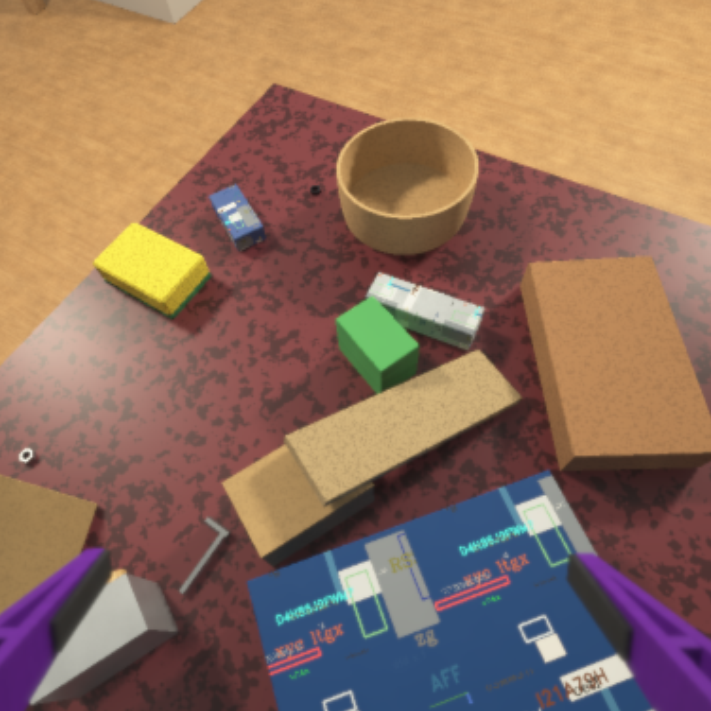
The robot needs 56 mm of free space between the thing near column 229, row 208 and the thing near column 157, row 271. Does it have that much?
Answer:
no
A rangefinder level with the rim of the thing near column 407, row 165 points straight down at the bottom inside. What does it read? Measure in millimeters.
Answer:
47 mm
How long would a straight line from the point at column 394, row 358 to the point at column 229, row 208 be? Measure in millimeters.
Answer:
231 mm
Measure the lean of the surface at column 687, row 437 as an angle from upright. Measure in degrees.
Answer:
90°
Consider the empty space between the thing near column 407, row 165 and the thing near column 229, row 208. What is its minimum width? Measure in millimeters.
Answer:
73 mm
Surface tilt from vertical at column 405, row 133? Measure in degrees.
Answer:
1°
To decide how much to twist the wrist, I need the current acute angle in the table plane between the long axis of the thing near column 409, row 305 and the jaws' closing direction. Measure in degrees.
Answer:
26°
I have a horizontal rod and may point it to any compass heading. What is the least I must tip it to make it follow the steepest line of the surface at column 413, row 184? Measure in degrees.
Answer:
0°
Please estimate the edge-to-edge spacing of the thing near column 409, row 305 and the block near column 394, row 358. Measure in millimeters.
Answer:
10 mm
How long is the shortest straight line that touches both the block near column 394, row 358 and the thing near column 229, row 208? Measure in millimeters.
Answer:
138 mm
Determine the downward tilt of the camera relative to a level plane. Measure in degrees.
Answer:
61°
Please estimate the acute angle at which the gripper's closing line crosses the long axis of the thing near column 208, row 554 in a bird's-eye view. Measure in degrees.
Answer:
57°
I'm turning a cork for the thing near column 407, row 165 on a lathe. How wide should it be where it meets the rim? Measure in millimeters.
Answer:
114 mm
